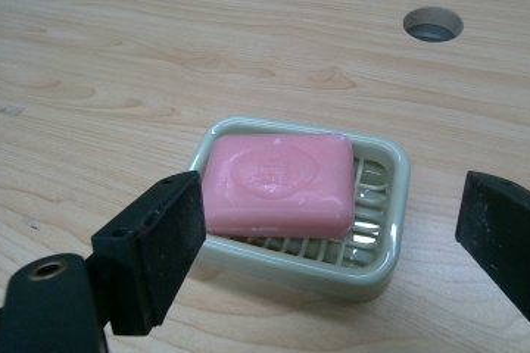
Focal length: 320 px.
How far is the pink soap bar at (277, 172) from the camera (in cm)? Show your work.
Real size ≈ 5.3 cm
Opposite edges: (277, 134), (277, 236)
Size in the image = 236 − 134 = 102 px
Distance from the camera = focal length × real size / size in the image = 320 × 5.3 / 102 = 16.6 cm
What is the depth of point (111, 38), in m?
0.312
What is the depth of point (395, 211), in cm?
15.7
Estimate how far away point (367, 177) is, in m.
0.185
